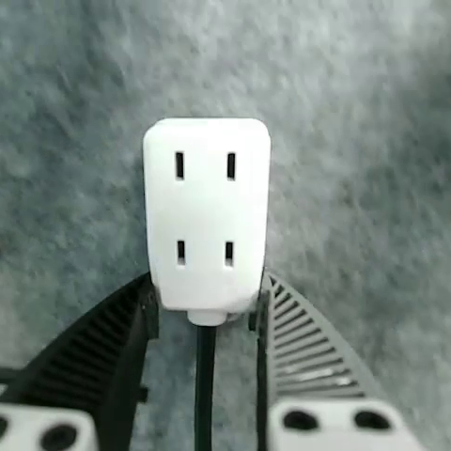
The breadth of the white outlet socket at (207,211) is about 3 centimeters.
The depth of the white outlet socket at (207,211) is 11 centimeters.
